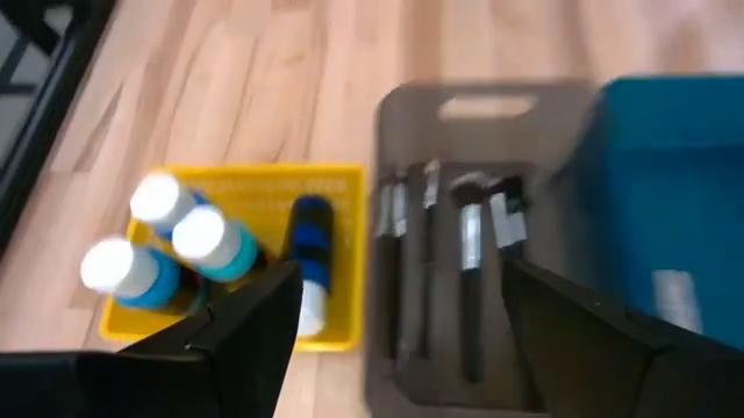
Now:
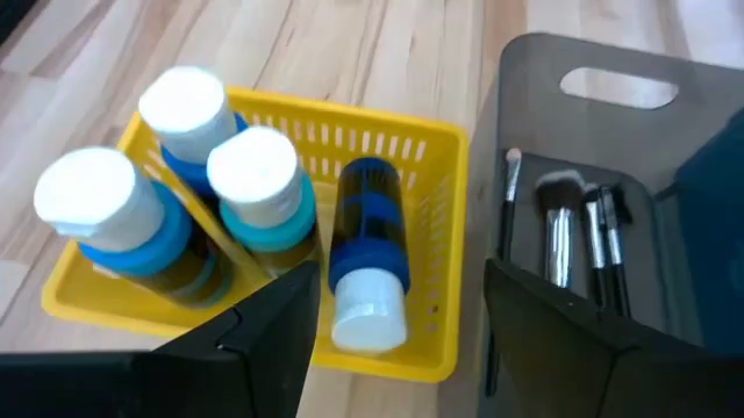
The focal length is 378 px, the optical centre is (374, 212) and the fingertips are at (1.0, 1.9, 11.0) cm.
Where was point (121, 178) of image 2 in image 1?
[124, 257]
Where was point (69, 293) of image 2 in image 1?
[116, 325]
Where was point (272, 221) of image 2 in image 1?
[222, 263]
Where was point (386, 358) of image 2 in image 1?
[313, 339]
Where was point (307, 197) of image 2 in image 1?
[244, 242]
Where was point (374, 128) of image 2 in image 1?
[304, 175]
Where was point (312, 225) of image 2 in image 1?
[256, 257]
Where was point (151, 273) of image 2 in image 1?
[161, 305]
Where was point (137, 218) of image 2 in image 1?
[141, 276]
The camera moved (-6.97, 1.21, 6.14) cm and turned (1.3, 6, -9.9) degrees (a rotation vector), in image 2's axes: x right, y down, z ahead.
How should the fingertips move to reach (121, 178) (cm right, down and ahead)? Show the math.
In image 1: (124, 257)
Lens distortion: small
Corrected for the turn = (124, 257) rotated by (-1.3, -6, 9.9) degrees = (57, 219)
Disparity in x = 57 - 121 = -64 px
Pixels from centre = 57 - 374 = -317 px
Depth = (focal length × move right - pixels from centre × move ahead) / disparity = (378 × (-6.97) - (-317) × 6.14) / (-64) = (-2634.66 - (-1946.38)) / (-64) = -688.28 / (-64) = 10.8 cm
Right of the camera = (x - centre x) × depth / focal length = (121 - 374) × 10.8 / 378 = -7.2 cm
Down from the camera = (y - centre y) × depth / focal length = (178 - 212) × 10.8 / 378 = -1.0 cm
From the fingertips = (right, down, depth) - fingertips = (-7.2, -1.0, 10.8) - (1.0, 1.9, 11.0) = (-8.2, -2.9, -0.2) cm
Between the fingers? no
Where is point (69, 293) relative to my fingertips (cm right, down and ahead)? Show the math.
In image 1: (116, 325)
Lens distortion: small
Corrected for the turn = (116, 325) rotated by (-1.3, -6, 9.9) degrees = (33, 290)
Disparity in x = 33 - 69 = -36 px
Pixels from centre = 33 - 374 = -341 px
Depth = (focal length × move right - pixels from centre × move ahead) / disparity = (378 × (-6.97) - (-341) × 6.14) / (-36) = (-2634.66 - (-2093.74)) / (-36) = -540.92 / (-36) = 15.0 cm
Right of the camera ≈ -12.3 cm
Down from the camera ≈ 3.2 cm
From the fingertips = (right, down, depth) - fingertips = (-12.3, 3.2, 15.0) - (1.0, 1.9, 11.0) = (-13.3, 1.3, 4.0) cm
Between the fingers? no
